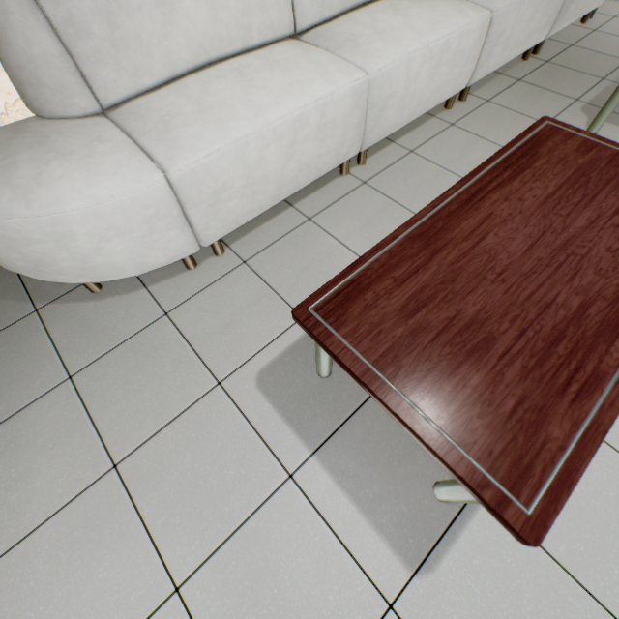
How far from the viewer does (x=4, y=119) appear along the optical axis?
4.84ft

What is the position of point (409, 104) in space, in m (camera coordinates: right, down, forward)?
(0.65, -1.33, 2.02)

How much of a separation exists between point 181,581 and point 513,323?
137 centimetres

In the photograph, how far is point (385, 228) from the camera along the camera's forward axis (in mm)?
1867

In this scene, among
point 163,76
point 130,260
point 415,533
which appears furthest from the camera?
point 163,76

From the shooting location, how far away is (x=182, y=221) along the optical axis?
1.43 meters

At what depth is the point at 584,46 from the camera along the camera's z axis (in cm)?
304

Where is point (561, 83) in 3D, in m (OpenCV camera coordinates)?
(2.19, -1.96, 2.69)

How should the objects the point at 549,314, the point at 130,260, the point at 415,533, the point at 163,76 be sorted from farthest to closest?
the point at 163,76 > the point at 130,260 > the point at 415,533 > the point at 549,314

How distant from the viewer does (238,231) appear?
190cm

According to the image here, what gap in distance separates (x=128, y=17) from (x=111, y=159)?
2.19ft

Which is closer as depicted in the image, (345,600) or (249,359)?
(345,600)

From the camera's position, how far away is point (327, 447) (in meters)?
1.25

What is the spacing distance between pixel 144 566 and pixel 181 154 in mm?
1562

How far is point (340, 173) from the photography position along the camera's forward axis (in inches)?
84.0

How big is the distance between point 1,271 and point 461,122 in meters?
3.30

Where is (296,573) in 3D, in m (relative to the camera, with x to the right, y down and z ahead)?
(-0.04, 0.89, 1.05)

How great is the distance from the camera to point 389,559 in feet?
3.48

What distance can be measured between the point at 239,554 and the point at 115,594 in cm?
42

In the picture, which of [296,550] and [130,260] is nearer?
[296,550]

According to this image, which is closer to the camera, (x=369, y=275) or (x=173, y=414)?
(x=369, y=275)

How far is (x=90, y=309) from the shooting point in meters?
1.64

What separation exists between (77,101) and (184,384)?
1365mm
